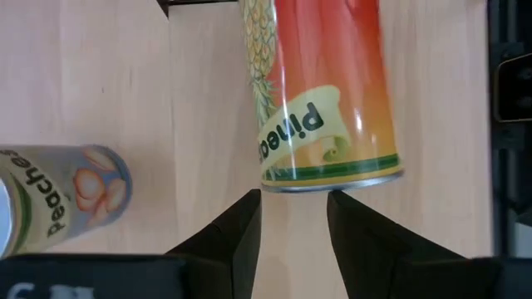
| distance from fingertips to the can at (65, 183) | 13 cm |
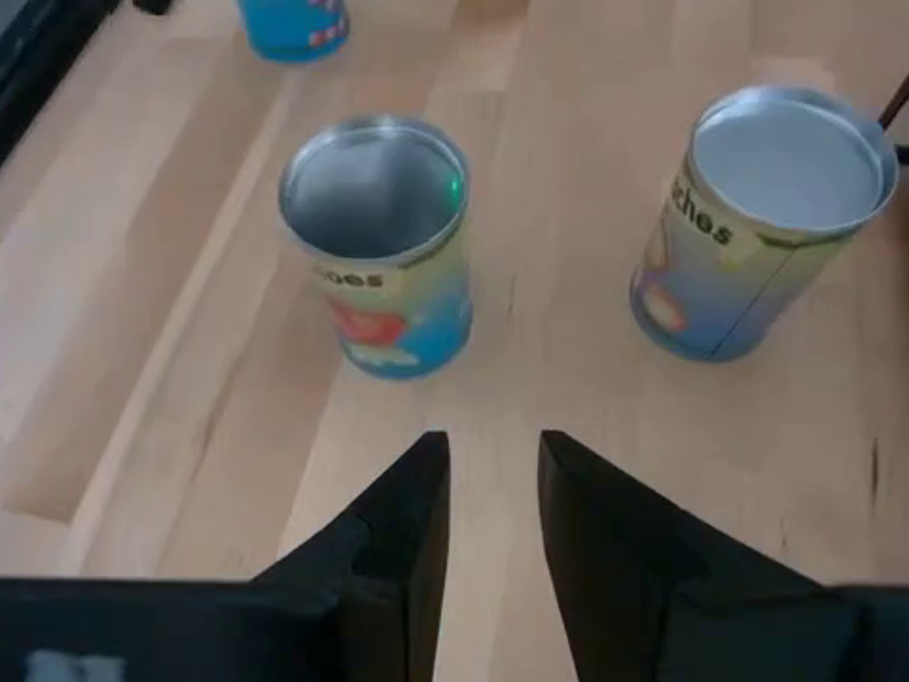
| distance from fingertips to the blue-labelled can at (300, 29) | 35 cm |
